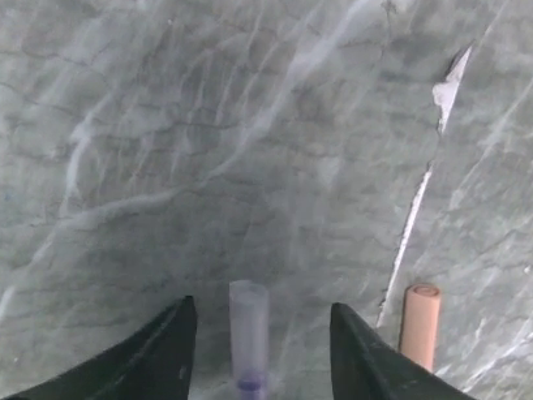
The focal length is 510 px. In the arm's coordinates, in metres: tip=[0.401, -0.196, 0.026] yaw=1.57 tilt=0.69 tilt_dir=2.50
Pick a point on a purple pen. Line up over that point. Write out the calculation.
Purple pen: at (249, 297)
Where the gripper would land: (247, 296)
Offset right in the picture ~ 0.001 m
Offset up in the picture ~ -0.001 m
Picture right, in the arm's axes = (cos(yaw), sin(yaw)) = (cos(1.57), sin(1.57)) = (0.001, 1.000)
Picture up, in the arm's axes = (-sin(yaw), cos(yaw)) = (-1.000, 0.001)
Move = offset right * picture right + offset up * picture up = 0.001 * (0.001, 1.000) + (-0.001) * (-1.000, 0.001) = (0.001, 0.001) m
Goal = tip + move = (0.401, -0.196) + (0.001, 0.001) = (0.402, -0.195) m
Distance to move = sqrt(0.001**2 + 0.001**2) = 0.001 m
Lined up before the move (within 0.02 m)? 0.001 < 0.02, so yes
